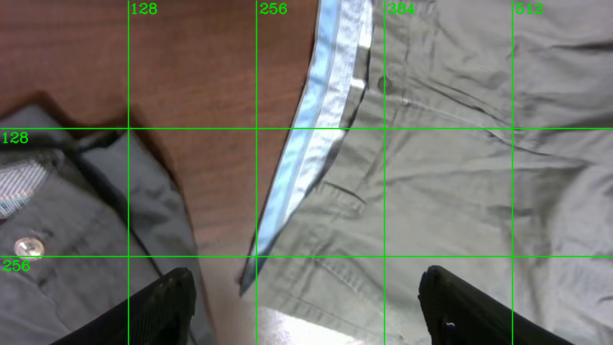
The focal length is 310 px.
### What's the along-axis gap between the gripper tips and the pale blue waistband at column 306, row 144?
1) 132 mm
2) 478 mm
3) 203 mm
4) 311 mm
3

